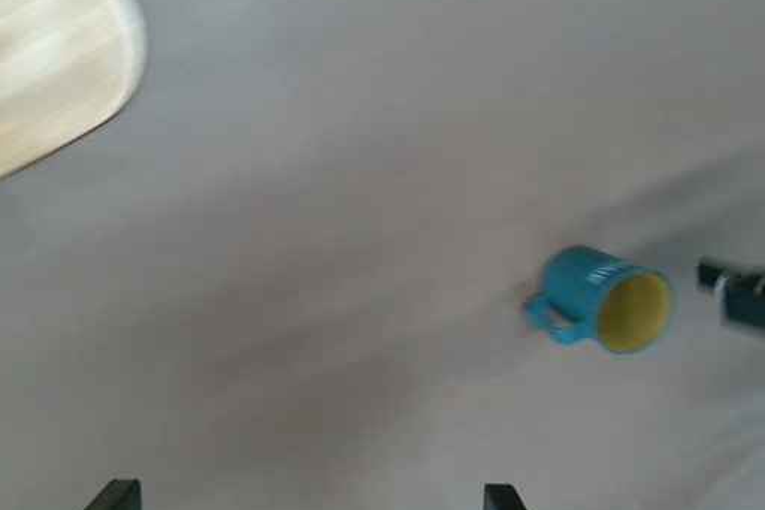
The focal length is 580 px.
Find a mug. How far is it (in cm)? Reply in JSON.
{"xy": [580, 296], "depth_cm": 52.1}
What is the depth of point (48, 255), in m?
0.470
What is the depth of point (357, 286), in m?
0.539
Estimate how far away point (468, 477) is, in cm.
63.6
